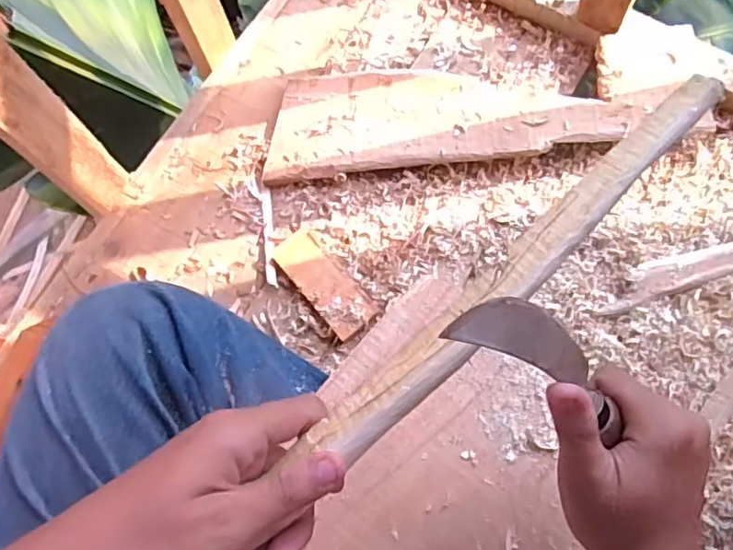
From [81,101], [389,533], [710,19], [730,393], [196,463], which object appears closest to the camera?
[196,463]

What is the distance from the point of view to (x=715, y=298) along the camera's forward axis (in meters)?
0.564

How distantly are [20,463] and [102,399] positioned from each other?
64mm

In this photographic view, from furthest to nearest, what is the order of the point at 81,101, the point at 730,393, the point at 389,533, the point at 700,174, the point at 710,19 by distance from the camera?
1. the point at 710,19
2. the point at 81,101
3. the point at 700,174
4. the point at 730,393
5. the point at 389,533

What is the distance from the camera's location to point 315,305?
605mm

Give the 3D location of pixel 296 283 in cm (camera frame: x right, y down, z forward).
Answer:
(-6.8, 0.8, 61.4)

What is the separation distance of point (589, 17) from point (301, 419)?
576mm

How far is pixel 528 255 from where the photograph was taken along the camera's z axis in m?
0.265

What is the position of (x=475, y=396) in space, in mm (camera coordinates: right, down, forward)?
(72, 79, 392)

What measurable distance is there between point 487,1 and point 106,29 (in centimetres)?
75.7

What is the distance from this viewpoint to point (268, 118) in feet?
2.250

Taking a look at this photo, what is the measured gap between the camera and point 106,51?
1.119m

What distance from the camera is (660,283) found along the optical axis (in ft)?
1.858

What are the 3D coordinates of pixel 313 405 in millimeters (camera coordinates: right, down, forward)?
(-24, 61, 289)

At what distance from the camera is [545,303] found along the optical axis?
58.8 cm

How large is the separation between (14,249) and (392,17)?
5.284 feet

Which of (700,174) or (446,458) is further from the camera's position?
(700,174)

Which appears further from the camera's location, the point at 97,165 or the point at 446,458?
the point at 97,165

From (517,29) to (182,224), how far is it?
0.436 m

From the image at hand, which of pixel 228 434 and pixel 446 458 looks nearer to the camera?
pixel 228 434

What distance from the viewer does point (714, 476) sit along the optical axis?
50.8 cm

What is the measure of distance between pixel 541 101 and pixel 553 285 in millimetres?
197

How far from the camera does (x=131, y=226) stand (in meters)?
0.670
